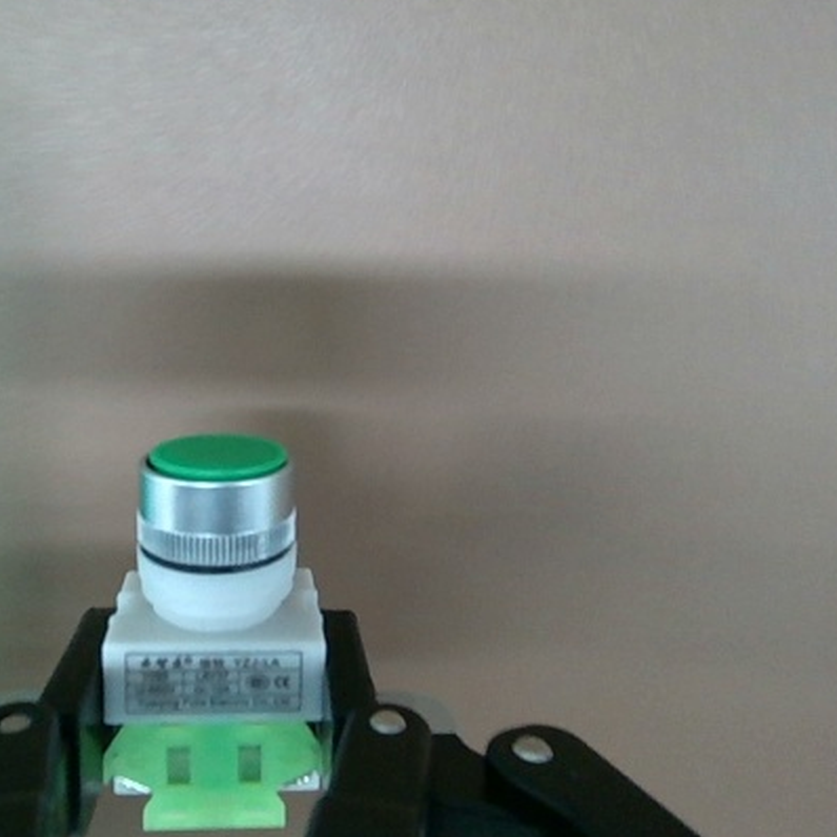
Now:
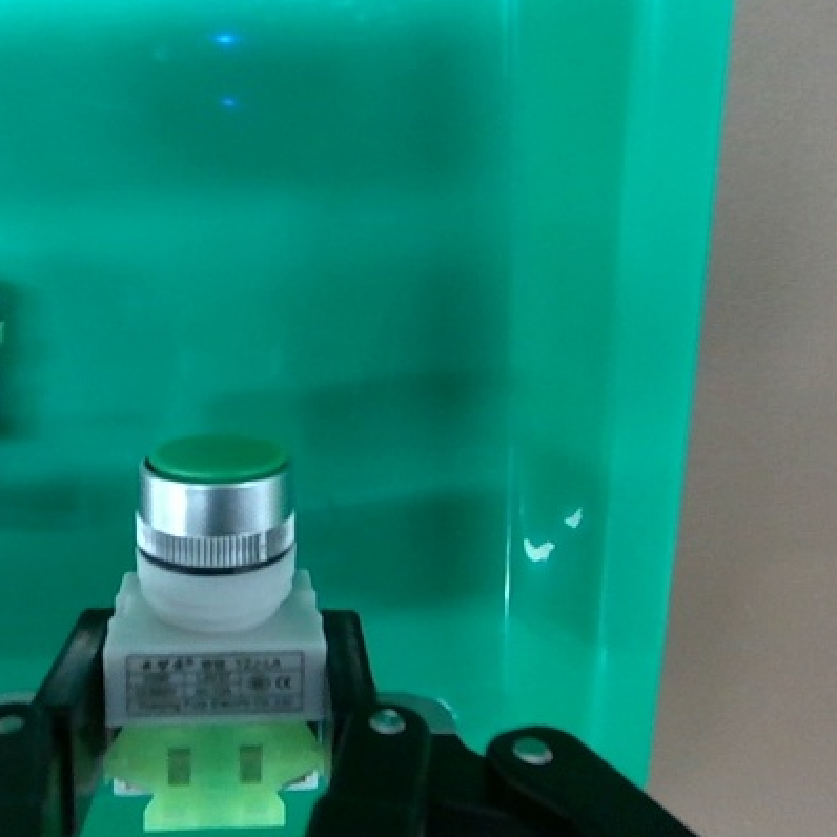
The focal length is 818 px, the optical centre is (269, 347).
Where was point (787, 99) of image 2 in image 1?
[18, 365]
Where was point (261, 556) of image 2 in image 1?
moved
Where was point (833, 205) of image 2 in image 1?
[66, 445]
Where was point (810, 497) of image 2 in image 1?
hidden
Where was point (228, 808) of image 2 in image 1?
moved
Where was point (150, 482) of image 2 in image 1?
moved
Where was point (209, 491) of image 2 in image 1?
moved
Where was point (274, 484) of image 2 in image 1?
moved
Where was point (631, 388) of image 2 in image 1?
out of view
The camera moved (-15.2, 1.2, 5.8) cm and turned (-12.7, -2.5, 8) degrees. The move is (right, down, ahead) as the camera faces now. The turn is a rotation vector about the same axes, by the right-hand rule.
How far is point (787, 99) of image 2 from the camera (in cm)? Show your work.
Same point in image 1: (18, 365)
Lens distortion: small
Without the rotation = (18, 365) rotated by (12.7, 2.5, -8) degrees = (45, 216)
Parallax in x = 45 − 787 = -742 px
Pixels from centre = 45 − 269 = -224 px
Depth = (focal length × move right − pixels from centre × move ahead) / parallax = (818 × (-15.2) − (-224) × 5.8) / (-742) = (-12433.6 − (-1299.2)) / (-742) = -11134.4 / (-742) = 15.0 cm
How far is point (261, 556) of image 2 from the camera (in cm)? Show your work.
Same point in image 1: it moved, so can't triangulate
Depth by eye ≈ 13.4 cm
